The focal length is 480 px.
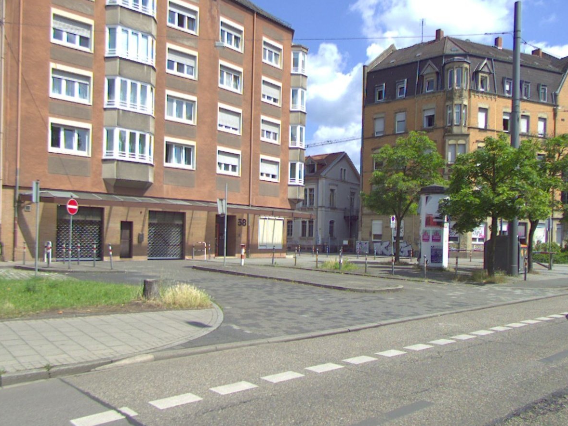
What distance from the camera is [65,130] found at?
1059 inches

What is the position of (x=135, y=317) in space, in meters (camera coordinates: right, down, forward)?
(-2.71, 1.83, 8.52)

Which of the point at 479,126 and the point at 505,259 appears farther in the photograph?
the point at 479,126

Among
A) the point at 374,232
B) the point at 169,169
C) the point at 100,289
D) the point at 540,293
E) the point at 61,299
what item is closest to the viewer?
the point at 61,299

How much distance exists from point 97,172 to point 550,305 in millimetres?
21621

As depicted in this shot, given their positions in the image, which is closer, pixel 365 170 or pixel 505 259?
pixel 505 259

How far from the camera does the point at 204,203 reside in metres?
29.0

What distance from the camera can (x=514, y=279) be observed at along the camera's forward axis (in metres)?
20.1

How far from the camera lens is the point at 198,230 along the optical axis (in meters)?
29.6

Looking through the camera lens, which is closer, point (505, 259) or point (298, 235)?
point (505, 259)

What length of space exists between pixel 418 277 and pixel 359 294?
6.63m

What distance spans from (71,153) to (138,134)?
3742mm

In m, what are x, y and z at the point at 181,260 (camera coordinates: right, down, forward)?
(-6.07, 2.69, 27.77)

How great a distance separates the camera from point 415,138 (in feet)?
92.3

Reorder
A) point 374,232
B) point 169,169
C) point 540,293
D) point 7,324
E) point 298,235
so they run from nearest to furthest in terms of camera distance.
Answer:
1. point 7,324
2. point 540,293
3. point 169,169
4. point 374,232
5. point 298,235

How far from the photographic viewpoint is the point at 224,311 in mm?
10071

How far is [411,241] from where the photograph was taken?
4688 cm

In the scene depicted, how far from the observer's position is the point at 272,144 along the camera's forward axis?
34710mm

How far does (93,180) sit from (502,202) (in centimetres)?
1965

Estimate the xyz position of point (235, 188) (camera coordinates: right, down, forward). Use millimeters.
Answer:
(-3257, -1576, 31911)

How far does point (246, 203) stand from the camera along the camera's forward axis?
32.6 m

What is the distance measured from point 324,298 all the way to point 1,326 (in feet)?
26.5

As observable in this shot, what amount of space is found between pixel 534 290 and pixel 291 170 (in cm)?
2398
